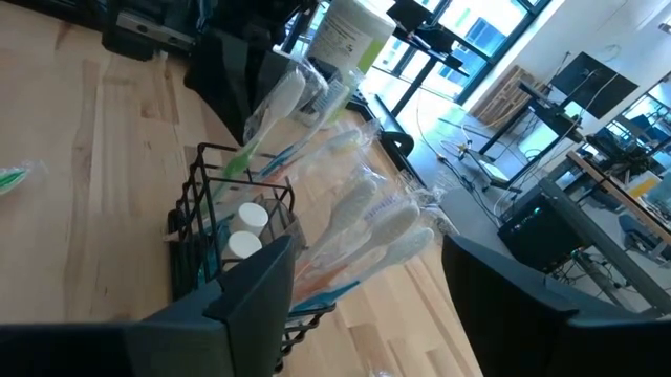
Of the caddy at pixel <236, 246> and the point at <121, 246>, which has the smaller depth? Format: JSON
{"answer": "caddy at pixel <236, 246>"}
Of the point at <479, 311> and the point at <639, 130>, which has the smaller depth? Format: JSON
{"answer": "point at <479, 311>"}
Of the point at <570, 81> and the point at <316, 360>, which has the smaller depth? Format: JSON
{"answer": "point at <316, 360>"}
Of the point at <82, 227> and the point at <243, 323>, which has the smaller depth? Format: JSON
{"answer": "point at <243, 323>"}
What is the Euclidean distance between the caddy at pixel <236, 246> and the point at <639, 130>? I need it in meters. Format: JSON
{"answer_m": 4.957}
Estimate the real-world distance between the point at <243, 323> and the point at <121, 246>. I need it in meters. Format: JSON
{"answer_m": 0.272}
